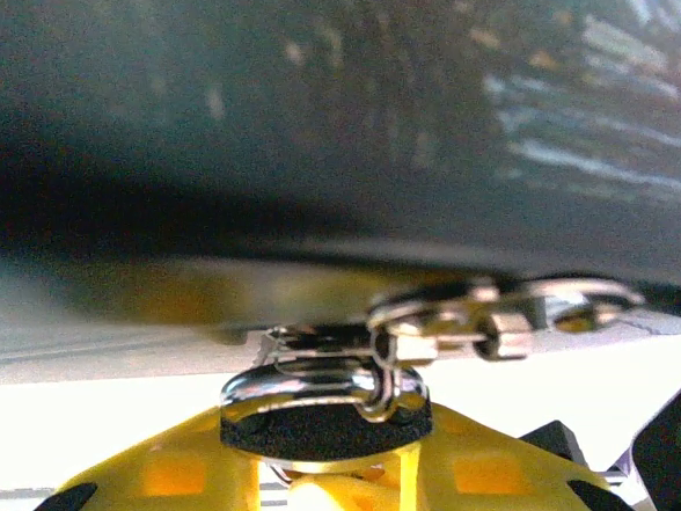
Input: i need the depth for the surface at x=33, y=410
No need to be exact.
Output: About 9 inches
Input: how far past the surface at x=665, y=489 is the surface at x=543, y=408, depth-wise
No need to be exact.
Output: About 13 inches
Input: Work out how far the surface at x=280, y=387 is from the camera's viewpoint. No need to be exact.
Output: About 3 inches
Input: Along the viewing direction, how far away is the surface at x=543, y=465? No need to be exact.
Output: About 3 inches
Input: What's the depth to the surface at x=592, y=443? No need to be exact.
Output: About 21 inches
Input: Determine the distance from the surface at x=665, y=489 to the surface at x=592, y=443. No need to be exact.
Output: About 20 inches
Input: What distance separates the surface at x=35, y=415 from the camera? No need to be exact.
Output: About 9 inches
